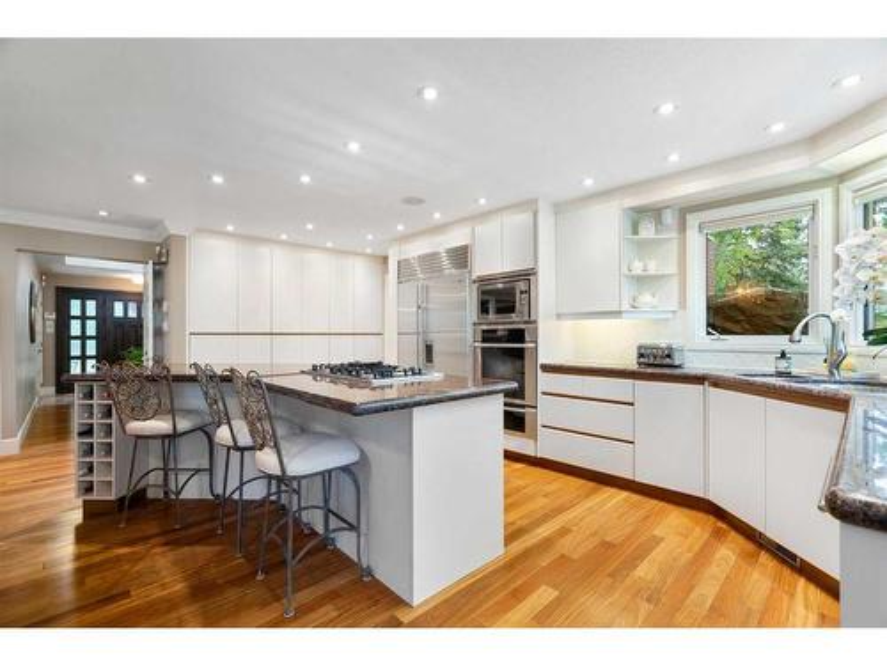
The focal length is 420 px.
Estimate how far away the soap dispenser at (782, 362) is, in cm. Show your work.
Edges: (782, 349), (782, 375)
Actual span ≈ 16.9 cm
Span in the image = 375 - 349 = 26 px
Depth = focal length × actual span / span in the image = 420 × 16.9 / 26 = 273.0 cm
